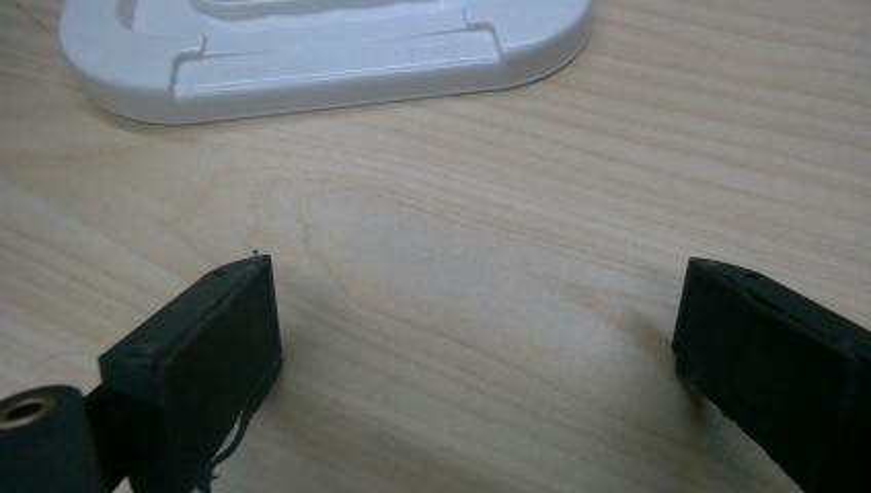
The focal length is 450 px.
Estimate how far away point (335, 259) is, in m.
0.110
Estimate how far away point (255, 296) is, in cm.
7.3
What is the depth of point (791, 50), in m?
0.144
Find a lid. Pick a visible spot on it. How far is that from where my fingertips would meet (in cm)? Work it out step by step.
Where the fingertips would meet: pixel (470, 272), depth ≈ 11.2 cm
Lid: pixel (309, 52), depth ≈ 13.1 cm
Forward = object depth - fingertip depth = 13.1 - 11.2 = 1.9 cm
Right of the fingertips ≈ -4.6 cm
Down from the fingertips ≈ -6.4 cm
Straight-line distance = √(forward² + right² + down²) = √(1.9² + (-4.6)² + (-6.4)²) = 8.1 cm
